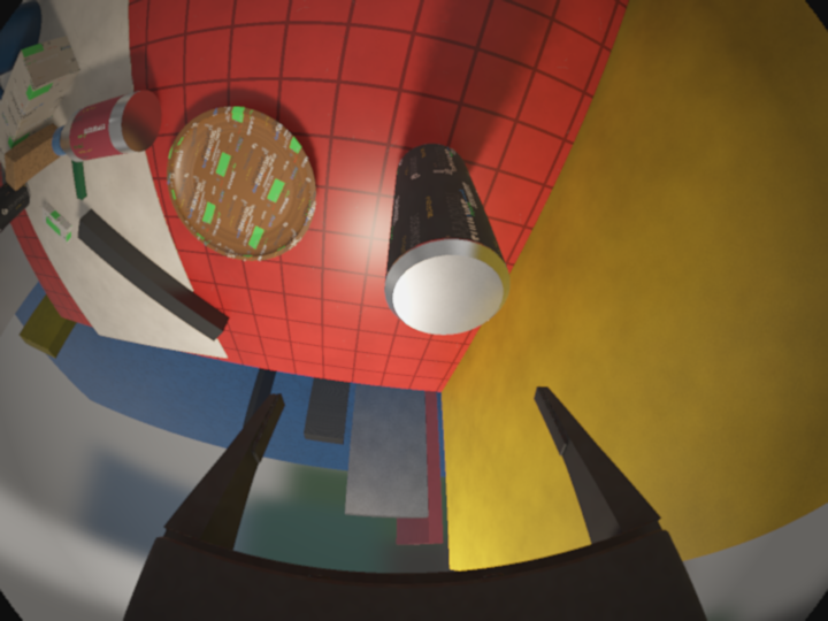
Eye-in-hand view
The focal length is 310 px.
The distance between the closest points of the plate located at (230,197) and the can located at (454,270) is 59 mm.
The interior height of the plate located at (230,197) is 10 mm.
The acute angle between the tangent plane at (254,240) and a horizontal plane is 22 degrees.
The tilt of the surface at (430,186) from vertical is 0 degrees.
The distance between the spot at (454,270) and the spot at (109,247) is 363 mm.
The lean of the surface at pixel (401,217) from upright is 0 degrees.
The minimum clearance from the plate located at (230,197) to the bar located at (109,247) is 92 mm.
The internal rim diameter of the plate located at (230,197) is 132 mm.
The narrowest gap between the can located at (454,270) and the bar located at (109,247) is 257 mm.
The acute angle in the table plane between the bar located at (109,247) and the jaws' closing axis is 53 degrees.
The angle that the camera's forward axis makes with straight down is 47 degrees.
